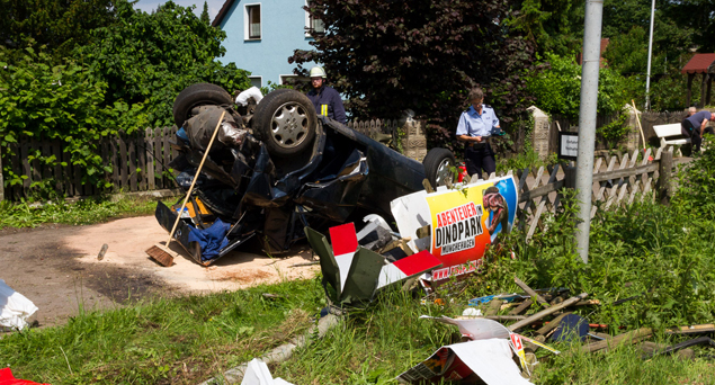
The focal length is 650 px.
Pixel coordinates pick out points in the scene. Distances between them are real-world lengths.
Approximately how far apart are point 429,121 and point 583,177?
7647 millimetres

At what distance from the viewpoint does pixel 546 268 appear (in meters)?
4.98

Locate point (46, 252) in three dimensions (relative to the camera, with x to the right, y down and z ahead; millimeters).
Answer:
(-3231, 626, 6651)

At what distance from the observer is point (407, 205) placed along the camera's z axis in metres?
4.85

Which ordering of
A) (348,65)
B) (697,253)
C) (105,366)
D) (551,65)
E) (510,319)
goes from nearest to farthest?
(105,366), (510,319), (697,253), (348,65), (551,65)

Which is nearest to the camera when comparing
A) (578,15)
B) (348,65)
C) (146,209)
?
(146,209)

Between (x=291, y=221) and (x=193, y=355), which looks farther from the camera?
(x=291, y=221)

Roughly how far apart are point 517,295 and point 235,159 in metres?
2.81

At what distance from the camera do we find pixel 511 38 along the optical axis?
13799mm

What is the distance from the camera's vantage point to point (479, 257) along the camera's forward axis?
5.36 metres

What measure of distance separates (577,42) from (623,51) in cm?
2352

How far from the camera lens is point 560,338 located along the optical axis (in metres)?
4.13

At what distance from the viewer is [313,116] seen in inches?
240

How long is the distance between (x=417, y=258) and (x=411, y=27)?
27.0 ft

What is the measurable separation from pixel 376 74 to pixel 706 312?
28.0 ft

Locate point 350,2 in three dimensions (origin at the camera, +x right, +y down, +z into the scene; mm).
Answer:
(-122, -3364, 11402)

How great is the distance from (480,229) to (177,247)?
3.53 metres

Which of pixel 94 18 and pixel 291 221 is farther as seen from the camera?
pixel 94 18

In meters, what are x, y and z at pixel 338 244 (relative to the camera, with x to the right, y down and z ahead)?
(-0.13, 0.35, 4.41)

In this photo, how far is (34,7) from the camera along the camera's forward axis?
104 ft

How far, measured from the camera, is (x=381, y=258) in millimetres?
4015

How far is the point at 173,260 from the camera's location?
253 inches

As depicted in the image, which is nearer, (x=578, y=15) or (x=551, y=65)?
(x=551, y=65)
